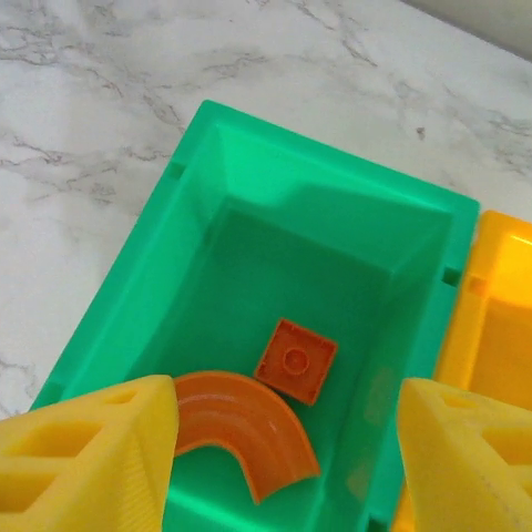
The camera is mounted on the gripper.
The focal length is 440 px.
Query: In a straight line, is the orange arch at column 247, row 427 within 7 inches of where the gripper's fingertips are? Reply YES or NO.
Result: YES
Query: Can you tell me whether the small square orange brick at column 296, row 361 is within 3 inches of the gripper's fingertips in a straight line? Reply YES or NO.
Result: NO
